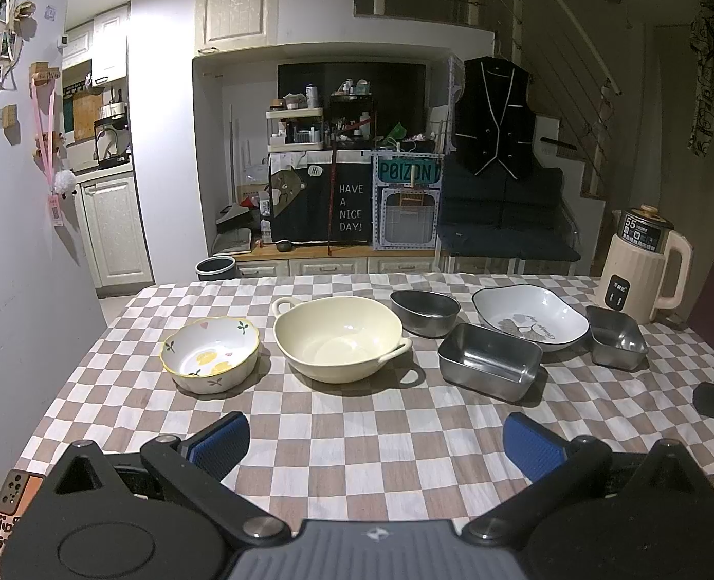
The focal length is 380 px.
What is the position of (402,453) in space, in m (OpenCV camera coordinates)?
(0.049, 0.179, 0.394)

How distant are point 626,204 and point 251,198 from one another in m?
2.801

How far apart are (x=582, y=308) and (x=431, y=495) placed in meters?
0.550

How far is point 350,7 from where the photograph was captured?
1.672m

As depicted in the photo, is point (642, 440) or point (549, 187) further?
point (549, 187)

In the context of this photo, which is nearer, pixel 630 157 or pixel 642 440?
pixel 642 440

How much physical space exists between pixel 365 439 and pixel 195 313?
42.8 cm

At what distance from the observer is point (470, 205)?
215.8 cm

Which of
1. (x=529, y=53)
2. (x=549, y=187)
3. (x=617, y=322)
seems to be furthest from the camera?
(x=549, y=187)

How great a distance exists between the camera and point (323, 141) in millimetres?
2166

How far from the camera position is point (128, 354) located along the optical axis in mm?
554

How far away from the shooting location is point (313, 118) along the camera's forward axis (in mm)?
2118

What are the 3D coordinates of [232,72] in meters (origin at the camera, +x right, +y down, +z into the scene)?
(-0.843, -1.473, 2.196)

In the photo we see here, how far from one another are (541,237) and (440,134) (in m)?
0.865

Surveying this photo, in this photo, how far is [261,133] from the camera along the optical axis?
2.420 metres

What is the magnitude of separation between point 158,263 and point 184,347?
6.723ft

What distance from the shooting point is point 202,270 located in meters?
2.171

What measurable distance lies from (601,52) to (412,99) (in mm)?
1403

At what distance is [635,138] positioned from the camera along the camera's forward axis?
2.119 metres

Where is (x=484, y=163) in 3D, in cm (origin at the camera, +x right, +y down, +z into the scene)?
(72.2, -74.4, 205.4)

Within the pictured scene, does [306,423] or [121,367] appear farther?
[121,367]

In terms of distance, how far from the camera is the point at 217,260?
2219 millimetres

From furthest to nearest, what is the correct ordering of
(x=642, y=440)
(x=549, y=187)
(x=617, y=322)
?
(x=549, y=187), (x=617, y=322), (x=642, y=440)
